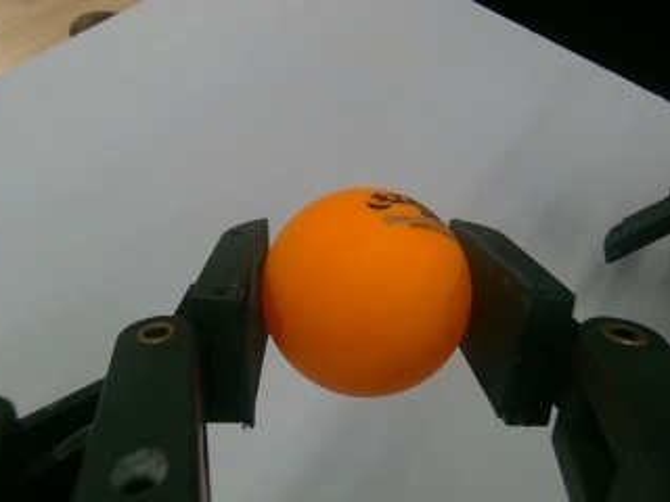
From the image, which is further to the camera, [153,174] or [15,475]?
[153,174]

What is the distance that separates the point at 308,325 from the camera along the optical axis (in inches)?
3.31

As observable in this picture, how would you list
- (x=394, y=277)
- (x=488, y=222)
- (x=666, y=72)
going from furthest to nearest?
(x=666, y=72) > (x=488, y=222) > (x=394, y=277)

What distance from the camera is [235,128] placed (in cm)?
29.5

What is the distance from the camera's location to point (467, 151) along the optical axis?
1.058 ft

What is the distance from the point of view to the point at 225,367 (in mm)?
77

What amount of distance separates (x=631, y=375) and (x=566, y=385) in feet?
0.045

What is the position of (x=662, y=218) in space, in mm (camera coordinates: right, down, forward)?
(171, -17, 245)

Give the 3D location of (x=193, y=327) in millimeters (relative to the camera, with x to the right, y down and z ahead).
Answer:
(-23, 13, 74)

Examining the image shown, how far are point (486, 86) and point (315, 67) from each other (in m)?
0.136

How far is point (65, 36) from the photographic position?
341 mm

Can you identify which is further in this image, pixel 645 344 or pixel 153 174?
pixel 153 174

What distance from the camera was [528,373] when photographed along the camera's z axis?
7.9cm

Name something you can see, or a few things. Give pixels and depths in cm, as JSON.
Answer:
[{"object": "ball", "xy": [367, 291], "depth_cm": 8.1}]

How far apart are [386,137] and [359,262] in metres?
0.249

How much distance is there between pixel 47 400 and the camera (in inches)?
7.71

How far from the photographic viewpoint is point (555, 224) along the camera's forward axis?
0.303 metres
